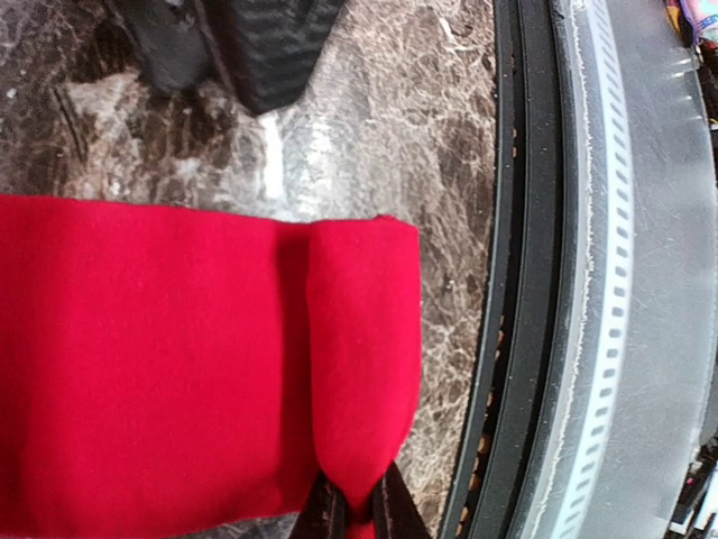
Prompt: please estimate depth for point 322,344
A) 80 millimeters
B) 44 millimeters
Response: A

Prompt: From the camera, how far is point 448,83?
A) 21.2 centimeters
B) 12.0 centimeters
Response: B

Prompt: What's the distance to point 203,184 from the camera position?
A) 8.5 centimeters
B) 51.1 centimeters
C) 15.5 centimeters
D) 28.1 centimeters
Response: A

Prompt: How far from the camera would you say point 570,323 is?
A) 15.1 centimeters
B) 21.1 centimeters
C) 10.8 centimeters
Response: A

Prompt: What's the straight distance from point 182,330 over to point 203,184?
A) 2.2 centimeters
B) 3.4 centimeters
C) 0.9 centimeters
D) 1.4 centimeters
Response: B

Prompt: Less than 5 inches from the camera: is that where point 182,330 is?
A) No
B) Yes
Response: B

